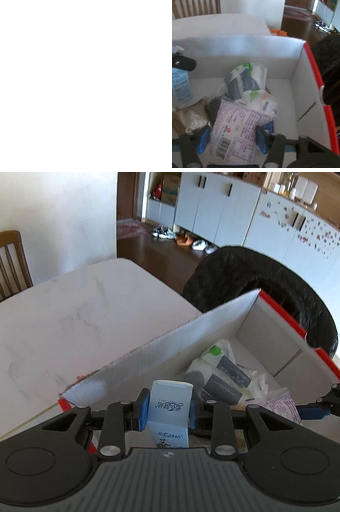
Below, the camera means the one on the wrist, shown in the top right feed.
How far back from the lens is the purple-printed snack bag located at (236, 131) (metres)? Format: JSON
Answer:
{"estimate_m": 0.120}
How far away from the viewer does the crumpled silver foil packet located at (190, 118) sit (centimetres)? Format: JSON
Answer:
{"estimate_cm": 18.1}
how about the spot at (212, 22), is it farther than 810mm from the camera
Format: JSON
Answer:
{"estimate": false}
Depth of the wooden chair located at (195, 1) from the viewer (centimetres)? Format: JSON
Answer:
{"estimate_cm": 90.6}
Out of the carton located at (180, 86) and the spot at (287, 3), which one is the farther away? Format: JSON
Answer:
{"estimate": "spot at (287, 3)"}
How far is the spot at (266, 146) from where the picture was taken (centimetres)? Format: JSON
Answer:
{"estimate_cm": 9.1}
